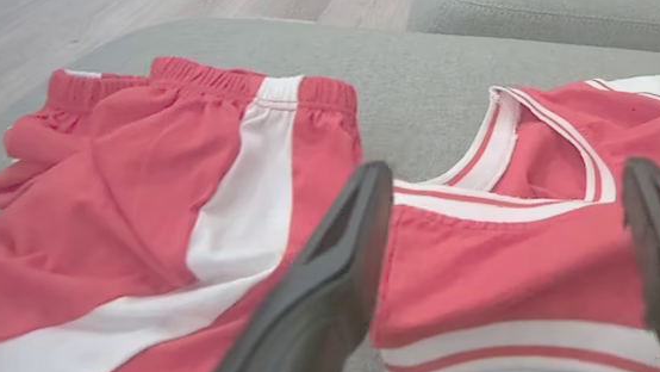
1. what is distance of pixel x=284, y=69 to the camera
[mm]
Depth: 427 millimeters.
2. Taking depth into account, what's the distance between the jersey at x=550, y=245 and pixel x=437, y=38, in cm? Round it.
Somewhere around 29 centimeters.
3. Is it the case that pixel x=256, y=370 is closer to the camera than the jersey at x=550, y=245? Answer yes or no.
yes
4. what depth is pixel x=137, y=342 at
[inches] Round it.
9 inches or so.
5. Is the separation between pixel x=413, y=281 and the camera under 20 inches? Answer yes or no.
yes
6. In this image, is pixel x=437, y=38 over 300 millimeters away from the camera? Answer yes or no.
yes
